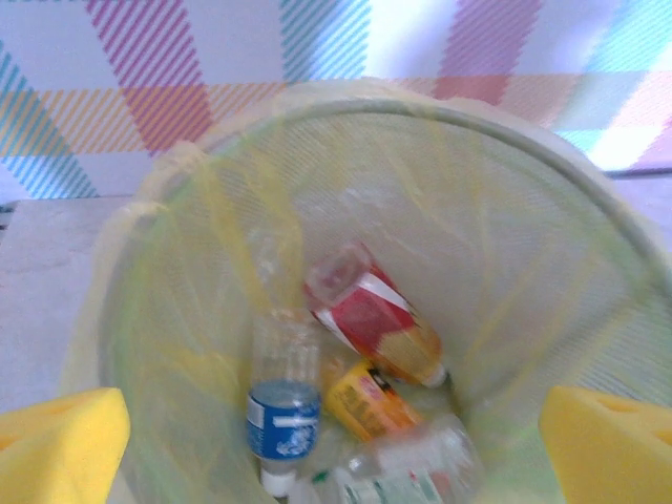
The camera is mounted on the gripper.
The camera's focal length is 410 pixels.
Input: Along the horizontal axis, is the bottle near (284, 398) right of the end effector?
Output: nope
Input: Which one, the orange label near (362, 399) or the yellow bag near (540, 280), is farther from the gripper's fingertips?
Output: the orange label
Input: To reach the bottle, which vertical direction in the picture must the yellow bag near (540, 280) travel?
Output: down
